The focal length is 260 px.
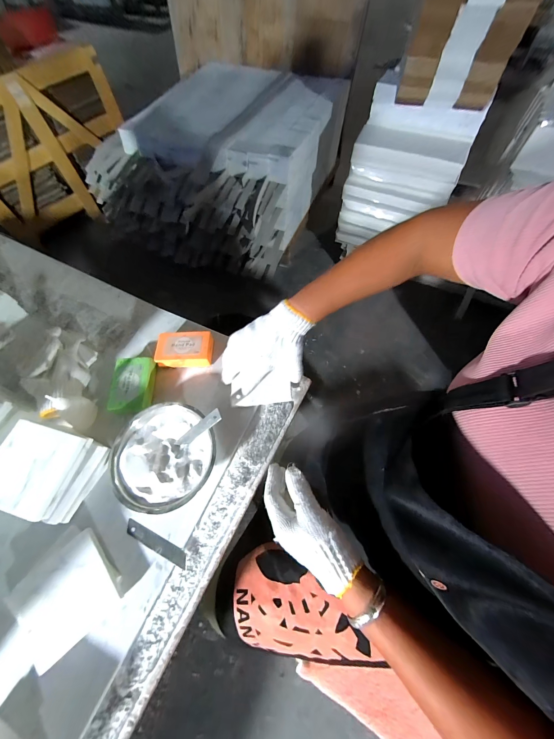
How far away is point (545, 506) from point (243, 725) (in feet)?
3.894

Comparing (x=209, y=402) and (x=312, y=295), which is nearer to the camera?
(x=312, y=295)

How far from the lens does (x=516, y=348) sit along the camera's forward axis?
22.0 cm

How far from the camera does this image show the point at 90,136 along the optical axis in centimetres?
161.7

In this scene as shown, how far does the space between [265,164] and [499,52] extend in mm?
858

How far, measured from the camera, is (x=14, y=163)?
54.64 inches

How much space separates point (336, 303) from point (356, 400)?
3.097 feet

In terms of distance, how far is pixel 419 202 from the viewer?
3.880 ft

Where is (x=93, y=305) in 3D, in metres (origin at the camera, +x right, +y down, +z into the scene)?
(-0.396, -0.139, 0.565)

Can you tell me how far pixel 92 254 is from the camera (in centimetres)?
164.6

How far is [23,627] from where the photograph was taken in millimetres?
307

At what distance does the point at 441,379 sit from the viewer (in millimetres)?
1248

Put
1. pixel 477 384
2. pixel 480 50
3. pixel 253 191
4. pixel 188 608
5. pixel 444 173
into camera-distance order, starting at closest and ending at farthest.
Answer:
1. pixel 477 384
2. pixel 188 608
3. pixel 480 50
4. pixel 444 173
5. pixel 253 191

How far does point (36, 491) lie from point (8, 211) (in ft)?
6.392

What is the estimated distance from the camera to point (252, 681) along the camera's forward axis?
831 millimetres

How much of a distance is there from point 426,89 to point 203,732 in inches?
81.98

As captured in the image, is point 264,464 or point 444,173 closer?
point 264,464

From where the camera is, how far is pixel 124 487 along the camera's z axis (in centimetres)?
36.0

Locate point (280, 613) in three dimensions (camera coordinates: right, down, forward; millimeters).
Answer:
(5, 367, 394)

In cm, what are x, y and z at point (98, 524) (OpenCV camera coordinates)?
(-24.8, 21.5, 36.3)

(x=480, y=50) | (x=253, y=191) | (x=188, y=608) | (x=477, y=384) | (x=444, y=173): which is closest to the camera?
(x=477, y=384)

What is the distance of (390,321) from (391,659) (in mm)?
1396
